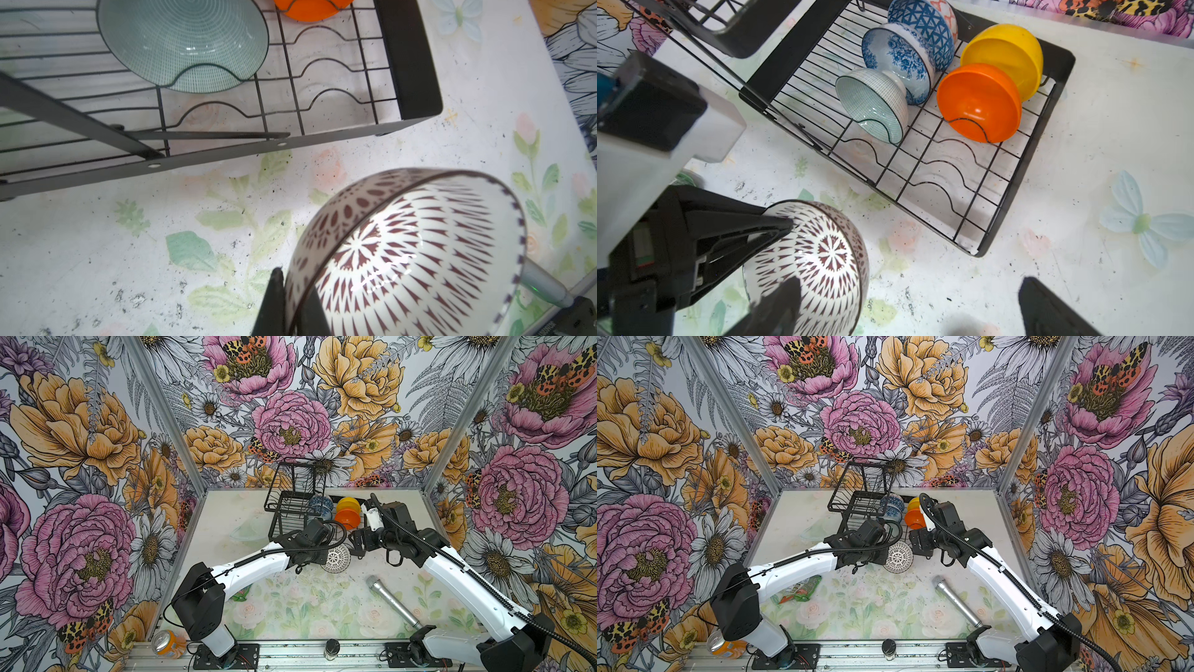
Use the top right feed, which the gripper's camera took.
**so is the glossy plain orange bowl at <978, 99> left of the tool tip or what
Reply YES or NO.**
NO

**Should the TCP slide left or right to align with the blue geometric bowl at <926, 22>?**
Right

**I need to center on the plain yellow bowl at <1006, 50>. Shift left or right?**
Right

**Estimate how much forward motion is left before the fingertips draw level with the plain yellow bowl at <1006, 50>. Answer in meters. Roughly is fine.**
0.26 m

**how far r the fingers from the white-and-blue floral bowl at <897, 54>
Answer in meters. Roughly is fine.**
0.34 m

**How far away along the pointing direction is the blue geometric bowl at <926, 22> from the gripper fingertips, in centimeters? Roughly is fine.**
27 cm

